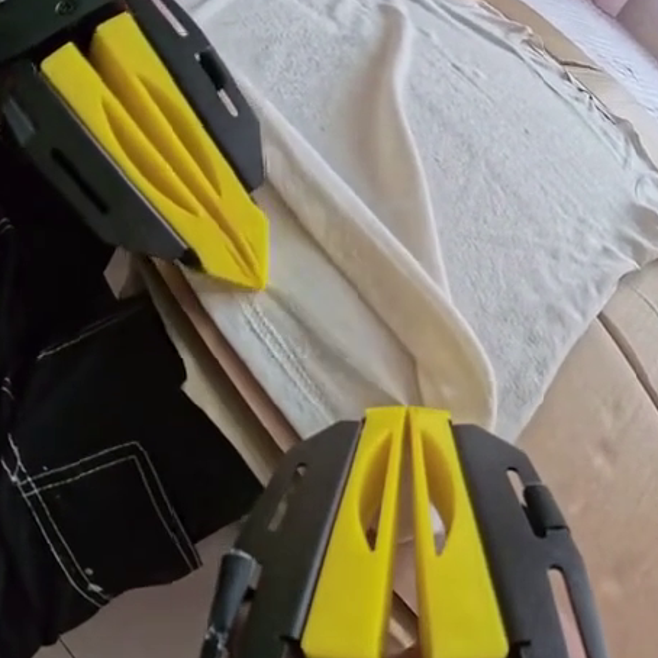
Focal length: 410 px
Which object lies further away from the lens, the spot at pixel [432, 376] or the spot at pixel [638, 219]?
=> The spot at pixel [638, 219]
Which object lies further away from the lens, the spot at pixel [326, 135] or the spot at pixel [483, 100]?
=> The spot at pixel [483, 100]
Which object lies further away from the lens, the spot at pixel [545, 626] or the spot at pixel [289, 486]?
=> The spot at pixel [289, 486]
